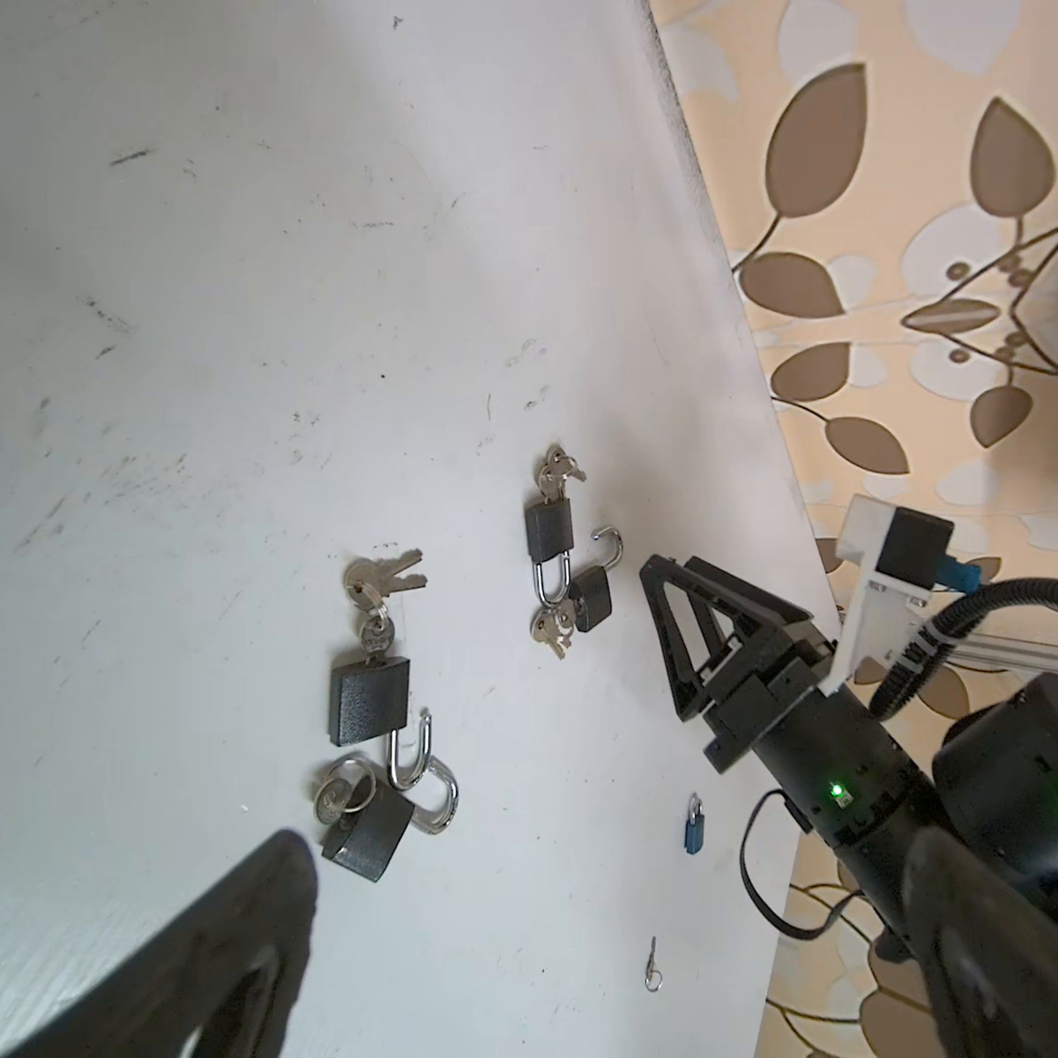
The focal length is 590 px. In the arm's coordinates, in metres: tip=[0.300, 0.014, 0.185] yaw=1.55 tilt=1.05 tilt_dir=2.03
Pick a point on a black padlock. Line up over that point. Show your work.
Black padlock: at (371, 685)
Going straight down, the gripper lands at: (144, 683)
Gap right in the picture ≈ 0.071 m
Gap up in the picture ≈ -0.017 m
Picture right, in the arm's axes = (cos(yaw), sin(yaw)) = (cos(1.55), sin(1.55)) = (0.021, 1.000)
Picture up, in the arm's axes = (-sin(yaw), cos(yaw)) = (-1.000, 0.021)
Move = gap right * picture right + gap up * picture up = 0.071 * (0.021, 1.000) + (-0.017) * (-1.000, 0.021) = (0.018, 0.071) m
Target = tip + move = (0.300, 0.014) + (0.018, 0.071) = (0.318, 0.085) m
Length of the move = sqrt(0.018^2 + 0.071^2) = 0.073 m
Lined up already (within 0.02 m)? 0.073 >= 0.02, so no
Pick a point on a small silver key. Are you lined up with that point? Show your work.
Small silver key: at (559, 468)
Going straight down, the gripper lands at: (144, 683)
Gap right in the picture ≈ 0.201 m
Gap up in the picture ≈ 0.070 m
Picture right, in the arm's axes = (cos(yaw), sin(yaw)) = (cos(1.55), sin(1.55)) = (0.021, 1.000)
Picture up, in the arm's axes = (-sin(yaw), cos(yaw)) = (-1.000, 0.021)
Move = gap right * picture right + gap up * picture up = 0.201 * (0.021, 1.000) + 0.070 * (-1.000, 0.021) = (-0.066, 0.202) m
Target = tip + move = (0.300, 0.014) + (-0.066, 0.202) = (0.234, 0.216) m
Length of the move = sqrt((-0.066)^2 + 0.202^2) = 0.213 m
Lined up (within 0.02 m)? 0.213 >= 0.02, so no
